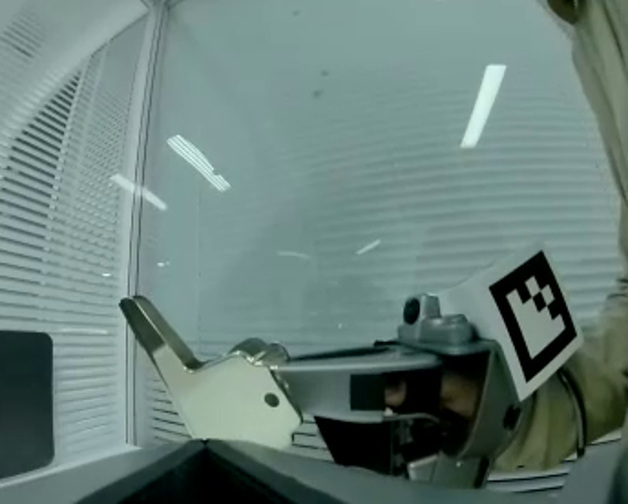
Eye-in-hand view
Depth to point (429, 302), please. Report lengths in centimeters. 20.2
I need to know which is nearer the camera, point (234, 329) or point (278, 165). point (234, 329)
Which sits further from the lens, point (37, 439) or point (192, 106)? point (192, 106)
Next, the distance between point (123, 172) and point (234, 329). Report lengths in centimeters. 54.0
